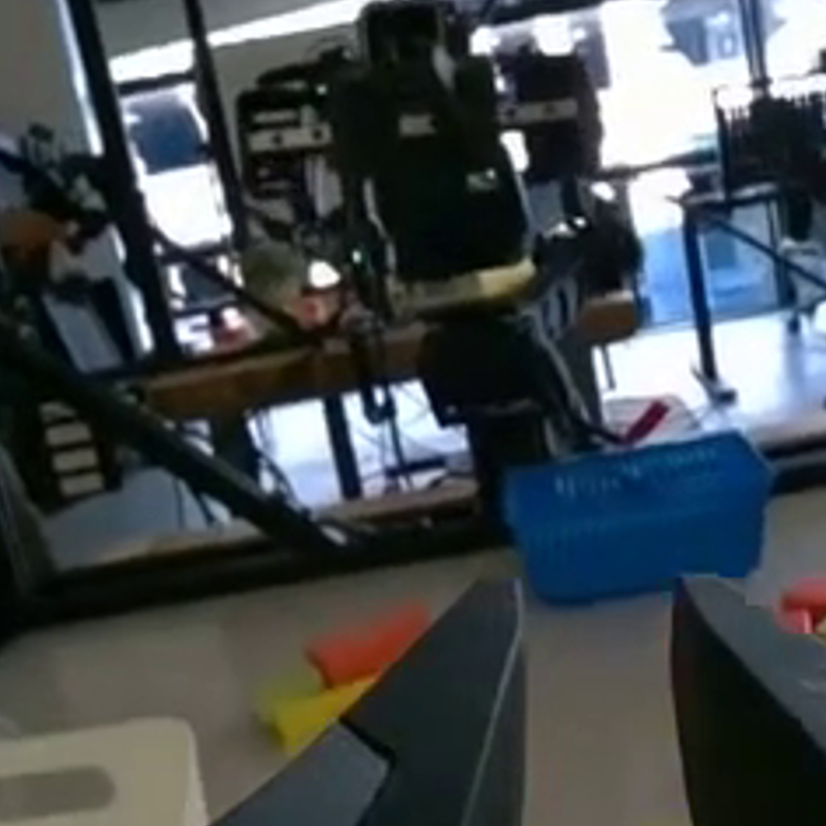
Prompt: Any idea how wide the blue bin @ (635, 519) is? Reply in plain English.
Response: The blue bin @ (635, 519) is roughly 8.6cm across.

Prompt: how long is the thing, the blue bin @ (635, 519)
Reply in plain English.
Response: A ruler laid along the blue bin @ (635, 519) would read about 14.0cm.

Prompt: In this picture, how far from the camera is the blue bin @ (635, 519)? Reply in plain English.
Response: The z-distance from the camera to the blue bin @ (635, 519) is 62.1cm.

